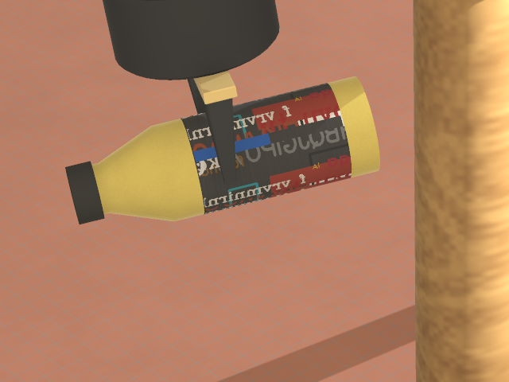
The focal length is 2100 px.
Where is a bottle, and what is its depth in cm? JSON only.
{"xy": [265, 157], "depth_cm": 104.5}
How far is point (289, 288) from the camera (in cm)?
120.1
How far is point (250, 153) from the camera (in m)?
1.04
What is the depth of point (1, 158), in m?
1.35
